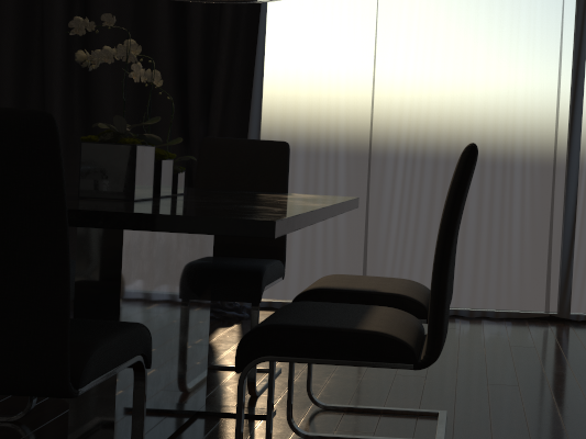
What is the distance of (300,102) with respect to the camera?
222 inches

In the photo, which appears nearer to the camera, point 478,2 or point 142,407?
point 142,407

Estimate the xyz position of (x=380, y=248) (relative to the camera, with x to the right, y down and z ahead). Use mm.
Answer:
(514, 171, 5681)

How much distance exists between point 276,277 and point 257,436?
0.83m

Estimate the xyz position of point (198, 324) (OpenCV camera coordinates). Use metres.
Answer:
(-0.31, 0.35, 3.37)

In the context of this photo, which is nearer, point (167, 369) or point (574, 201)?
point (167, 369)

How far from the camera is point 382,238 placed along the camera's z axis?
5.67 meters

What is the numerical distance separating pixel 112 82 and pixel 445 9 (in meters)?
1.91

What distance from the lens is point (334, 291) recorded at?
122 inches

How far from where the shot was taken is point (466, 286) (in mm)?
5661

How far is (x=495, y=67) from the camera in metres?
5.59

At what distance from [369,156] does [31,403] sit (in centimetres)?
283

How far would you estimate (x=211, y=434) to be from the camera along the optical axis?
10.5 feet

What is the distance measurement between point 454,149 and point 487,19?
788 millimetres

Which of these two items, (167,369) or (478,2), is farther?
(478,2)

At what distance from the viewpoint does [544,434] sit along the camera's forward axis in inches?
128

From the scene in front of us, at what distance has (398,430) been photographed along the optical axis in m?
3.27

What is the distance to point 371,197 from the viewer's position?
5675 millimetres

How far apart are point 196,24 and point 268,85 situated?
1.73 feet

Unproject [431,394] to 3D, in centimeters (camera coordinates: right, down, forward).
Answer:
(54, 69, 378)

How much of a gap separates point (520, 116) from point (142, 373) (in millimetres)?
3643

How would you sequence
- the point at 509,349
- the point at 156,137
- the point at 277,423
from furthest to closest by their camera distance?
the point at 509,349 → the point at 277,423 → the point at 156,137

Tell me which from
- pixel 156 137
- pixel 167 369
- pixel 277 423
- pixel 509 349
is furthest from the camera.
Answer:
pixel 509 349
